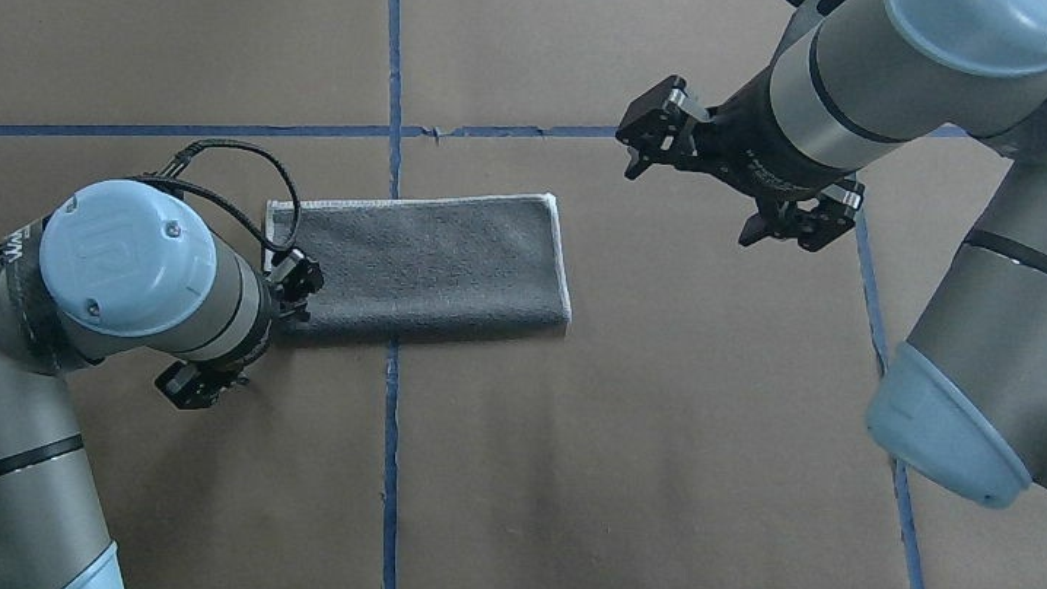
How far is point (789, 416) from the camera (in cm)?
81.5
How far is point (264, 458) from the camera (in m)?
0.795
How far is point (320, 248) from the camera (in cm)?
84.6
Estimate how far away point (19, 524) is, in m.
0.512
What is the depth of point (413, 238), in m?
0.851
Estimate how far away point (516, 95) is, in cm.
91.3
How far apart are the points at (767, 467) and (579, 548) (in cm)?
16.3
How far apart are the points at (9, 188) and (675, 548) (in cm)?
62.0
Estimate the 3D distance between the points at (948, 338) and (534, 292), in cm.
39.6
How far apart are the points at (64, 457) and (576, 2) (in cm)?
62.9
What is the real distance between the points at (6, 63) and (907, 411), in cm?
78.8
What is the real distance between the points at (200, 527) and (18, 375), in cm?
29.8
